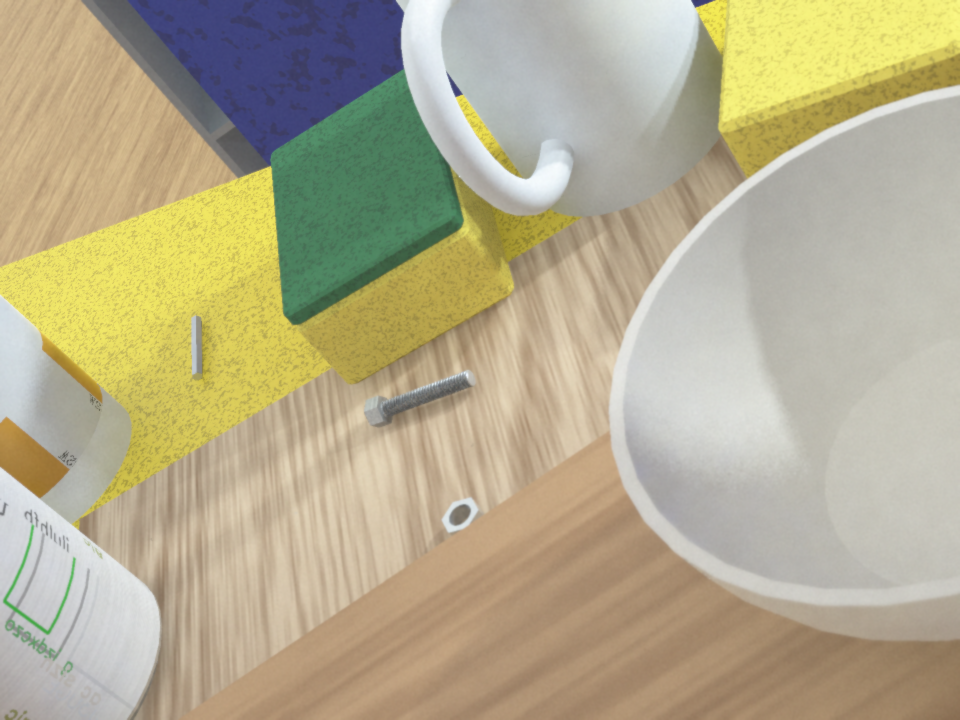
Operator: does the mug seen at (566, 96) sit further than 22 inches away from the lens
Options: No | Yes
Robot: No
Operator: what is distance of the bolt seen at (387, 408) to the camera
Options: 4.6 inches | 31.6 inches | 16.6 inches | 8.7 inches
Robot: 16.6 inches
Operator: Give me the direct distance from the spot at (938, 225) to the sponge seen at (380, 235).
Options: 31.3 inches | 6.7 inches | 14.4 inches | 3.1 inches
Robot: 6.7 inches
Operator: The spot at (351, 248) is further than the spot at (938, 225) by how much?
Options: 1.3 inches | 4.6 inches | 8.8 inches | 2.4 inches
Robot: 4.6 inches
